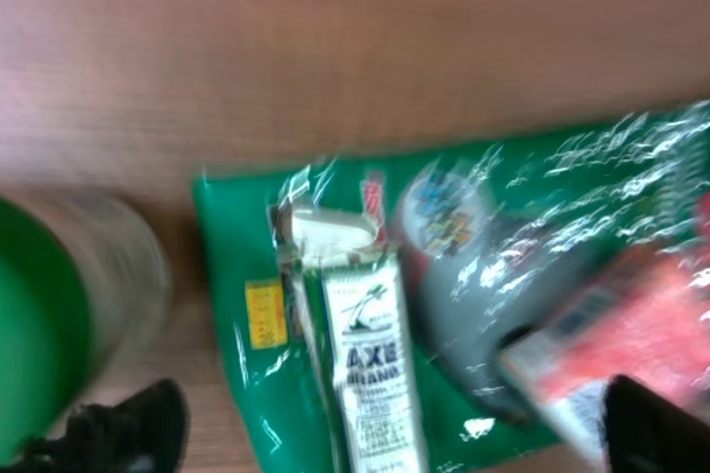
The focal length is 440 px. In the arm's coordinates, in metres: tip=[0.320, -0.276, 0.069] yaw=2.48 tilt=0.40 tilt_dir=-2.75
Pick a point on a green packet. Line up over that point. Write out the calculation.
Green packet: pixel (702, 177)
Going straight down, the gripper lands at: (362, 332)
Offset right in the picture ≈ 0.141 m
Offset up in the picture ≈ 0.054 m
Picture right, in the arm's axes = (cos(yaw), sin(yaw)) = (cos(2.48), sin(2.48)) = (-0.789, 0.614)
Picture up, in the arm's axes = (-sin(yaw), cos(yaw)) = (-0.614, -0.789)
Move = offset right · picture right + offset up · picture up = 0.141 · (-0.789, 0.614) + 0.054 · (-0.614, -0.789) = (-0.144, 0.044) m
Target = tip + move = (0.320, -0.276) + (-0.144, 0.044) = (0.176, -0.232) m
Length of the move = √((-0.144)² + 0.044²) = 0.151 m
Lined up to begin with (within 0.02 m)? 0.151 ≥ 0.02, so no
